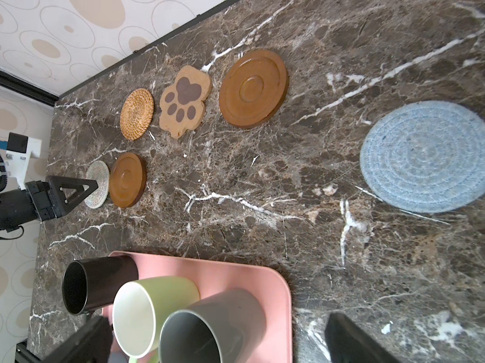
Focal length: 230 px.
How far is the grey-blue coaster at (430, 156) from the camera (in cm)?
21.8
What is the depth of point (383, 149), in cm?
24.6
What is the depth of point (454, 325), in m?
0.21
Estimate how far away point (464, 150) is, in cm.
21.3
